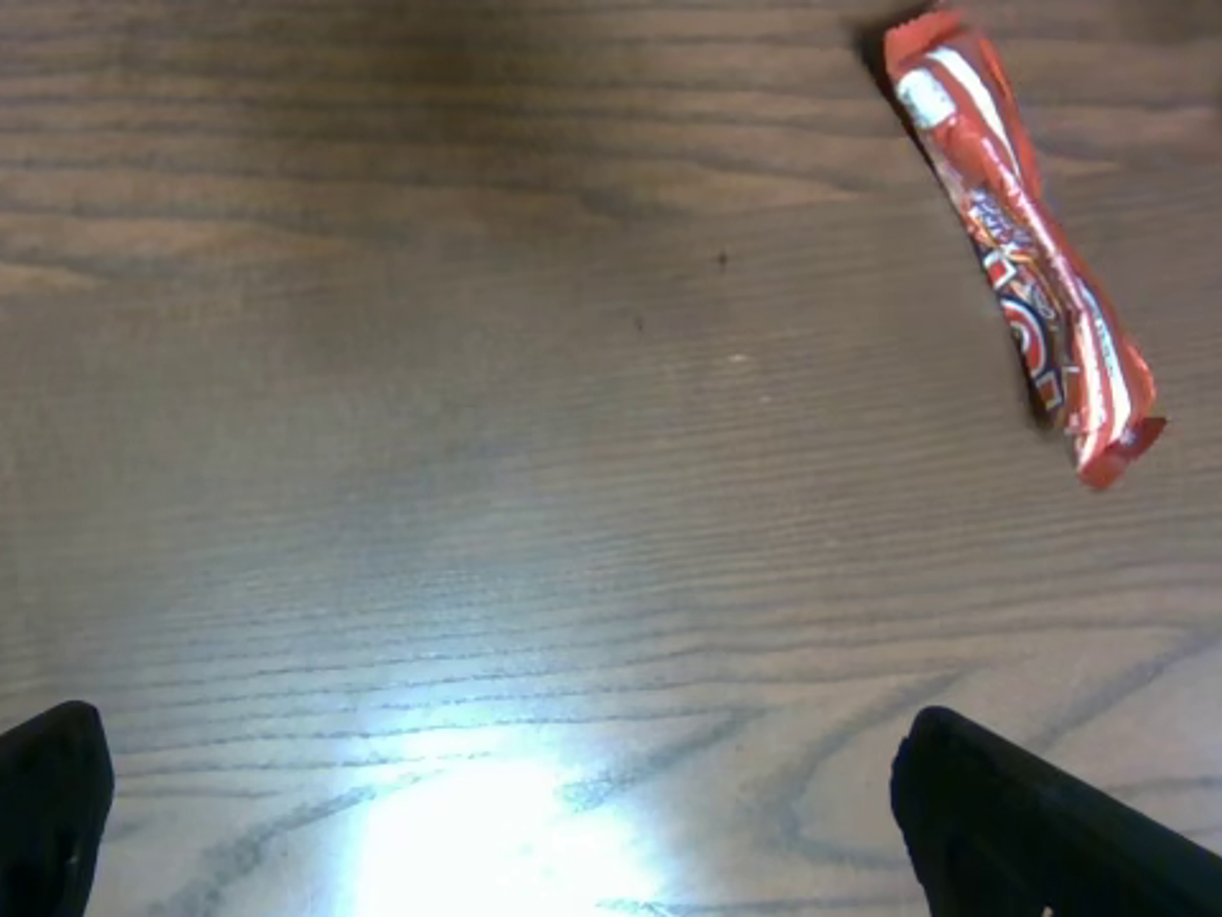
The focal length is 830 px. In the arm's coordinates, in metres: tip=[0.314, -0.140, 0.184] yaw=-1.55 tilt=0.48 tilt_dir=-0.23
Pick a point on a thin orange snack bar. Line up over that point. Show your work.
Thin orange snack bar: pixel (1083, 360)
Going straight down, the gripper lands at: (421, 563)
Error right in the picture ≈ 0.249 m
Error up in the picture ≈ 0.076 m
Picture right, in the arm's axes = (cos(yaw), sin(yaw)) = (cos(-1.55), sin(-1.55)) = (0.021, -1.000)
Picture up, in the arm's axes = (-sin(yaw), cos(yaw)) = (1.000, 0.021)
Move = error right × picture right + error up × picture up = 0.249 × (0.021, -1.000) + 0.076 × (1.000, 0.021) = (0.081, -0.247) m
New position = tip + move = (0.314, -0.140) + (0.081, -0.247) = (0.395, -0.387) m
Length of the move = √(0.081² + (-0.247)²) = 0.260 m
Lined up before moving (within 0.02 m)? 0.260 ≥ 0.02, so no
